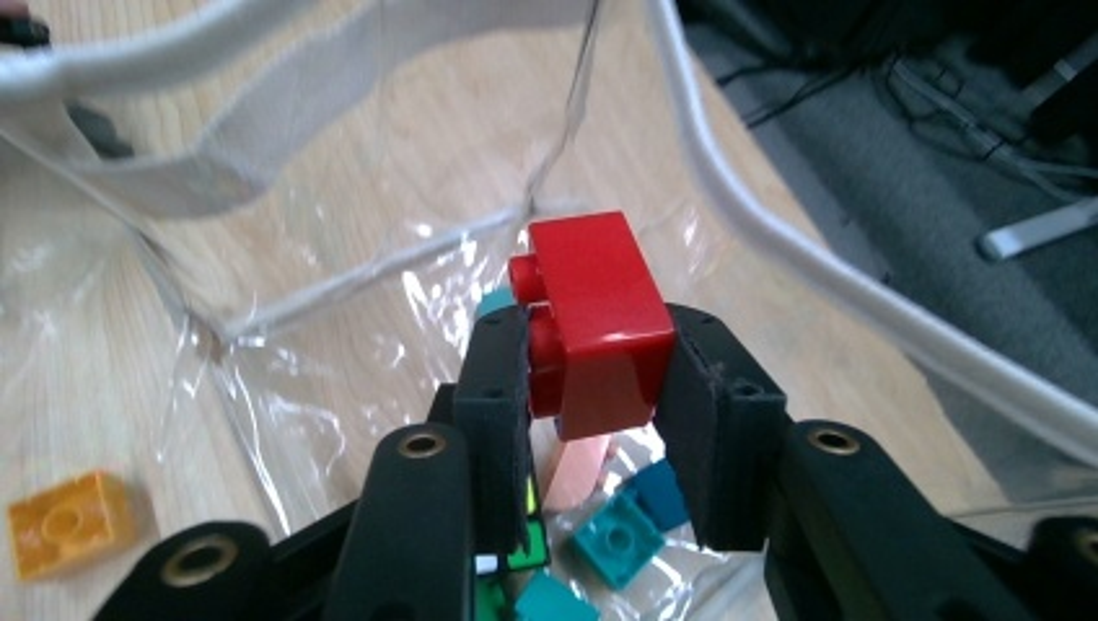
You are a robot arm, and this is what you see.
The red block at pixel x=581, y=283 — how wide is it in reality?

2.3 cm

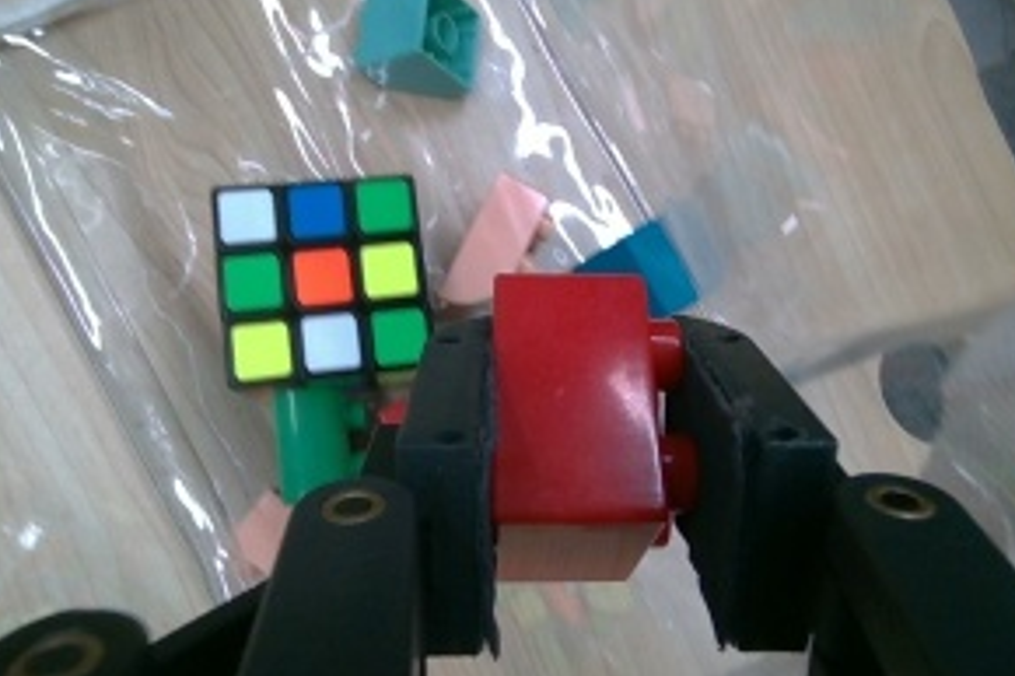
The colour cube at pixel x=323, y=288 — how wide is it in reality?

5.3 cm

